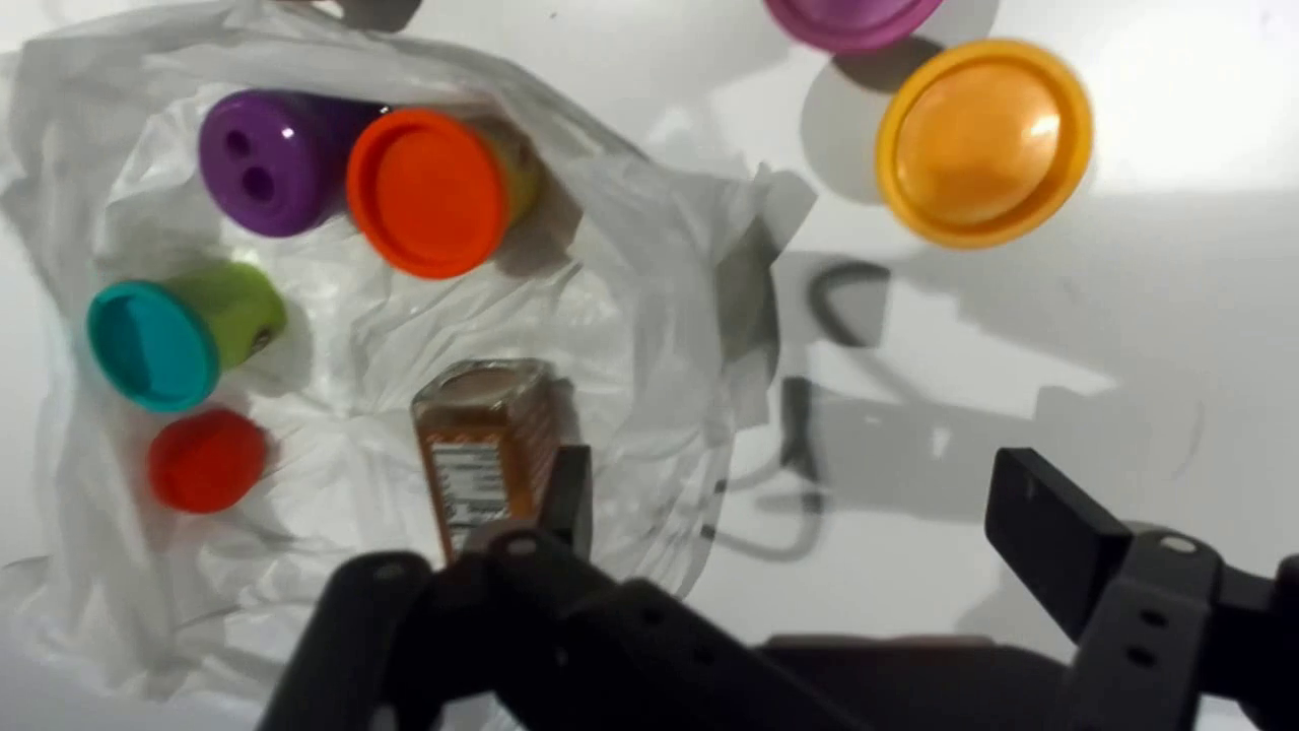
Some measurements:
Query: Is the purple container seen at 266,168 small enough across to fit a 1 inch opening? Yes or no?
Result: no
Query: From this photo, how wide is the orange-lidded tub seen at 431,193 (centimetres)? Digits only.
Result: 5.3
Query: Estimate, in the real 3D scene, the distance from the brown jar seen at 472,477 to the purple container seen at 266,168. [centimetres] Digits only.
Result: 12.5
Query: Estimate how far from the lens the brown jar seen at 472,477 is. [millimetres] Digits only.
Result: 278
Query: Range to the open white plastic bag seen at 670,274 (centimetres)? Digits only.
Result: 22.5
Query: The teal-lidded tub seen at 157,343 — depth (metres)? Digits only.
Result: 0.279
